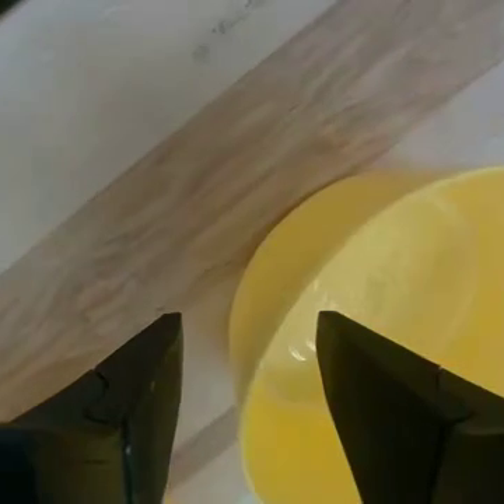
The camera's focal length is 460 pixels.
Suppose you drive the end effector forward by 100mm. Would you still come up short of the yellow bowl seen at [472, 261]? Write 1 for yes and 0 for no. 0
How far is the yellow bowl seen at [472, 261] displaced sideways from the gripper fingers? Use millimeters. 79mm to the right.
